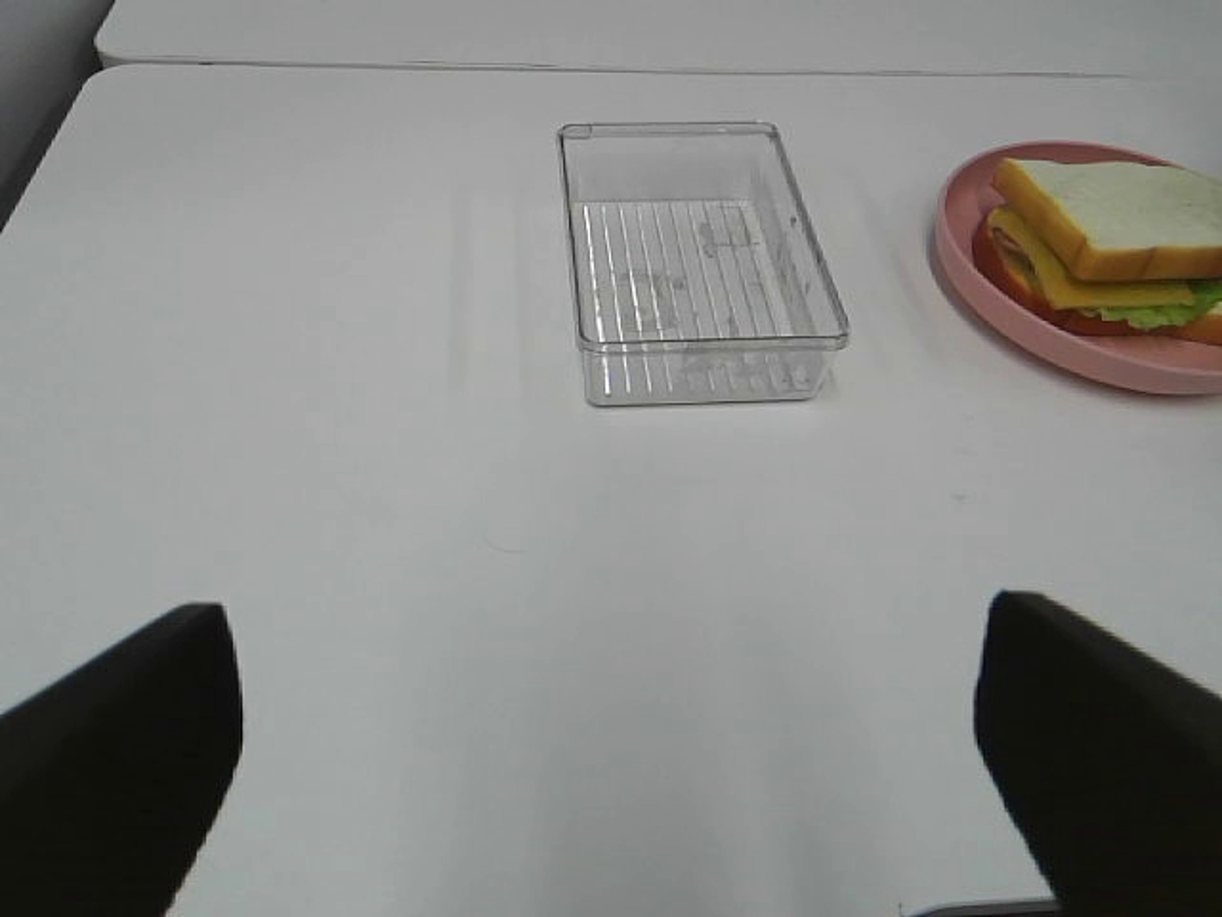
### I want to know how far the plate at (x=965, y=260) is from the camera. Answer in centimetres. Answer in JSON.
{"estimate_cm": 53.2}

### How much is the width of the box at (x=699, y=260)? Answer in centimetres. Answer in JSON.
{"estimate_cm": 14.7}

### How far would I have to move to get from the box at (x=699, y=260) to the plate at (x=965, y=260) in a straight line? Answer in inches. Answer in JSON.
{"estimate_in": 5.9}

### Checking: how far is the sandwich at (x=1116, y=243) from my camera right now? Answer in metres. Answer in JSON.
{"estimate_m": 0.494}

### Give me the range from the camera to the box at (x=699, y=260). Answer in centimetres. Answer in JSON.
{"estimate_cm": 56.1}

